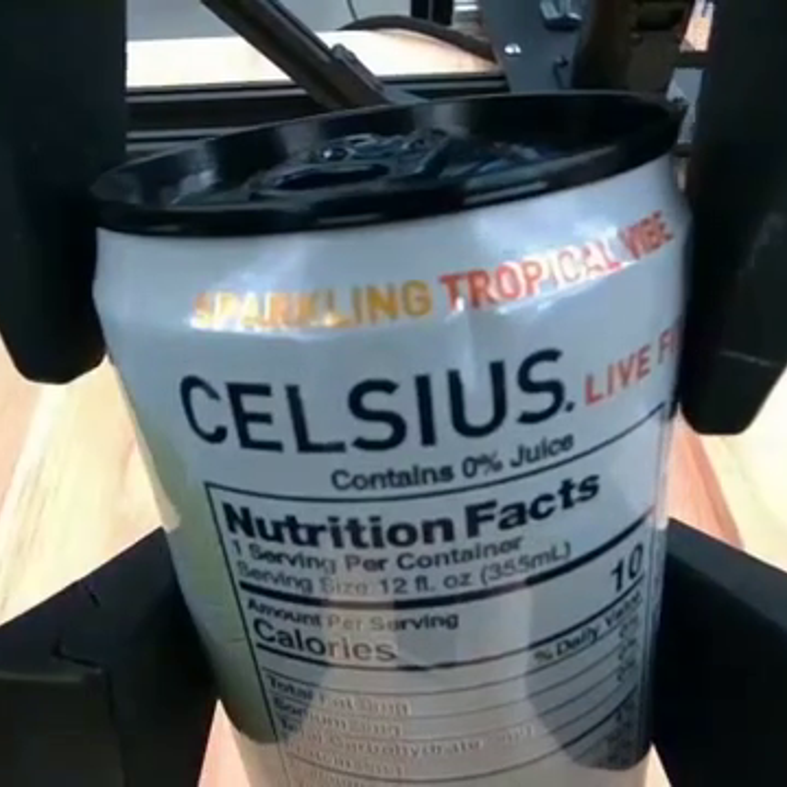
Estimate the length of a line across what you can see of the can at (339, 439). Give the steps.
True span: about 4.6 cm
Opposite edges: (141, 439), (667, 439)
Span in the image = 667 - 141 = 526 px
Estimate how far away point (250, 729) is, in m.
0.08
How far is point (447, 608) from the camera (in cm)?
5.8
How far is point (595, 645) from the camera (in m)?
0.07
